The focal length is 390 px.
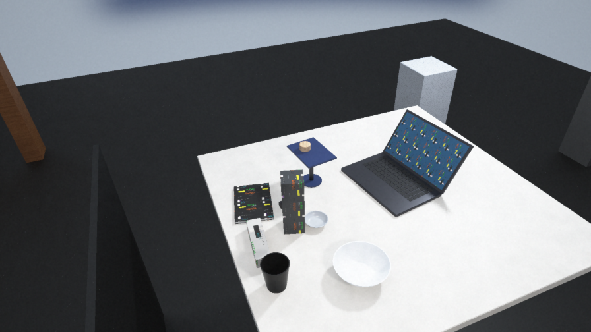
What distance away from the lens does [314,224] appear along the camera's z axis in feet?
4.225

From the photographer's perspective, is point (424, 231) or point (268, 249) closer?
point (268, 249)

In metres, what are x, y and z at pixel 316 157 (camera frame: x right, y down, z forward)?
(0.075, -0.031, 1.370)

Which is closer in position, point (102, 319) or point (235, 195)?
point (102, 319)

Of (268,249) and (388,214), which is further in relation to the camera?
(388,214)

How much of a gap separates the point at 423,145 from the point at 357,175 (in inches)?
10.67

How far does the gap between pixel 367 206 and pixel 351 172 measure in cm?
18.9

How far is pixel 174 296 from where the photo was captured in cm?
219.9

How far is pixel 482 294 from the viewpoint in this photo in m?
1.058

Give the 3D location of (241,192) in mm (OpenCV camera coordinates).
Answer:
(-196, 97, 1423)

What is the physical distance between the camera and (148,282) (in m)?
1.829

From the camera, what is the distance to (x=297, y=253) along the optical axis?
1191 mm

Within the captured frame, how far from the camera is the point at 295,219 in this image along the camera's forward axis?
4.016 feet

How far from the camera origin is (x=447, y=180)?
1375mm

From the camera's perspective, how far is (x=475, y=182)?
4.761 feet

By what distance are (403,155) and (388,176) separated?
0.402ft

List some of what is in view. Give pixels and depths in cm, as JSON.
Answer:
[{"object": "box", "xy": [257, 240], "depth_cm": 119.2}, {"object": "book", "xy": [252, 203], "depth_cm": 137.3}, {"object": "bowl", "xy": [316, 219], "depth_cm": 130.8}, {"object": "cup", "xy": [275, 267], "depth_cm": 110.2}]

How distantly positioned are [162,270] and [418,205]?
5.448 ft
